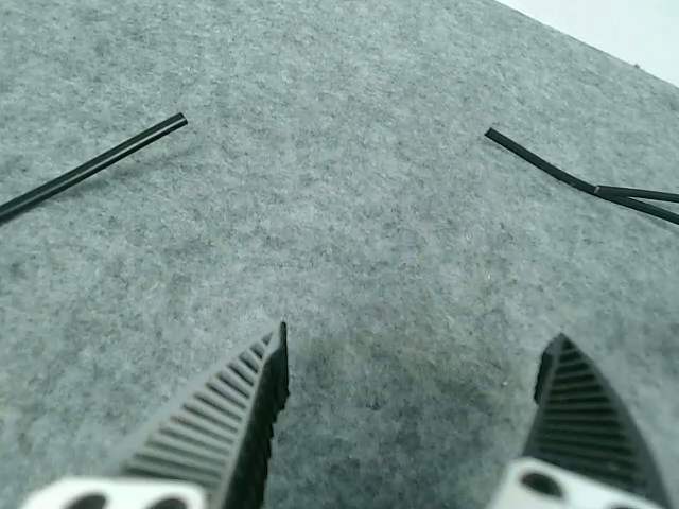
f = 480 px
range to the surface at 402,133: 20 centimeters
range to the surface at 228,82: 18 centimeters
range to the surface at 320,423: 14 centimeters
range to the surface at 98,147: 16 centimeters
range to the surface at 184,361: 14 centimeters
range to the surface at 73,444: 13 centimeters
